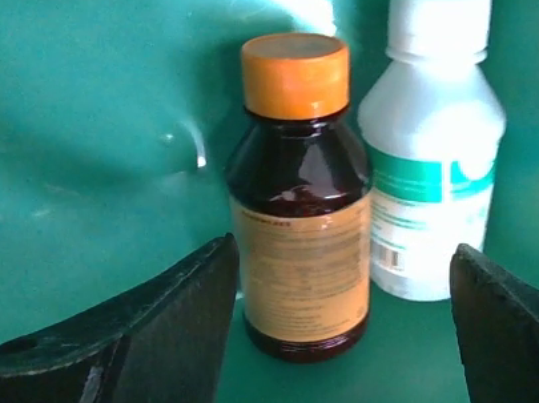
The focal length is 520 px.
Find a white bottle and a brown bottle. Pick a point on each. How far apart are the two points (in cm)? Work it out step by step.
White bottle: at (433, 152), depth ≈ 15.1 cm
Brown bottle: at (300, 214), depth ≈ 14.1 cm
Gap across the image ≈ 4.1 cm
Depth gap = 15.1 - 14.1 = 1.0 cm
Distance = sqrt(gap across the image^2 + depth gap^2) = sqrt(4.1^2 + 1.0^2) = 4.2 cm
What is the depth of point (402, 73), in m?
0.15
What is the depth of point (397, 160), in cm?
15.5
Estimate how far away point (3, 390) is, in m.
0.05
